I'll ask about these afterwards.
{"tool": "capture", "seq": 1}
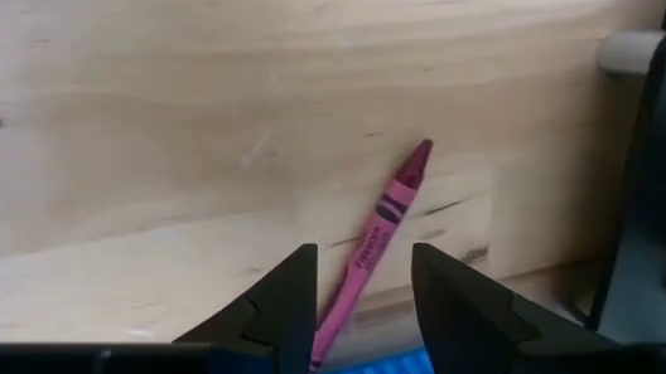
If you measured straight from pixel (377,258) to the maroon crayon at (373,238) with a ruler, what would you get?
7 millimetres
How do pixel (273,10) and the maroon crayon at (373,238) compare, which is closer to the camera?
pixel (273,10)
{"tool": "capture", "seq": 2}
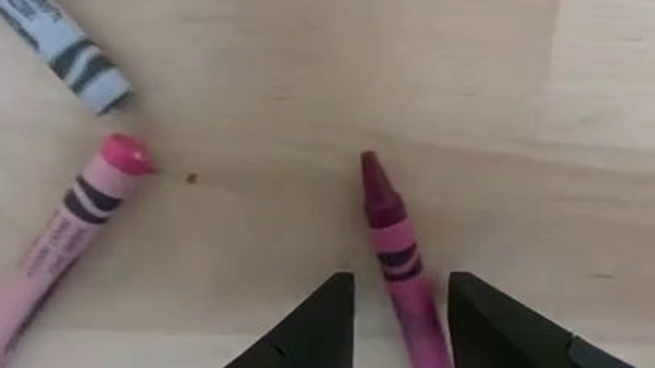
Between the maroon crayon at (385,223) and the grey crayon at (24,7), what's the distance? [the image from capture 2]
72 millimetres
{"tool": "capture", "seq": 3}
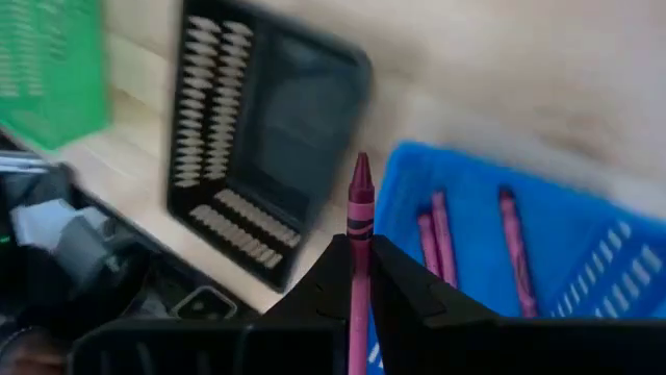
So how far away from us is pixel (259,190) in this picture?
264 millimetres
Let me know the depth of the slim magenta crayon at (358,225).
103 millimetres
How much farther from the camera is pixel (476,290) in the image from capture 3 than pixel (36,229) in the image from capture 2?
103 millimetres
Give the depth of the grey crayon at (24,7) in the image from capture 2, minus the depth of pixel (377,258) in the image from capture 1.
-41 millimetres
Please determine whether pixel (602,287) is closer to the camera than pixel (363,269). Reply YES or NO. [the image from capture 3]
NO
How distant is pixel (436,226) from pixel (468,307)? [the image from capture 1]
60 millimetres
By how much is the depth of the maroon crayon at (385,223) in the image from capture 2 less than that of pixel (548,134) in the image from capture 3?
62 millimetres
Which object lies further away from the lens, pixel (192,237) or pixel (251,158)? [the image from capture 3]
pixel (192,237)
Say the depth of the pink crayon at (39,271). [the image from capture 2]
102 millimetres
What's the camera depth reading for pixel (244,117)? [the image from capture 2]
100 millimetres
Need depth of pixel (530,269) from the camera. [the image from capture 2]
109 millimetres
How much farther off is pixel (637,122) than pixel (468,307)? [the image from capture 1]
40 millimetres
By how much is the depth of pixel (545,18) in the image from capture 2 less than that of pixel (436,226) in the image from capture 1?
36 millimetres
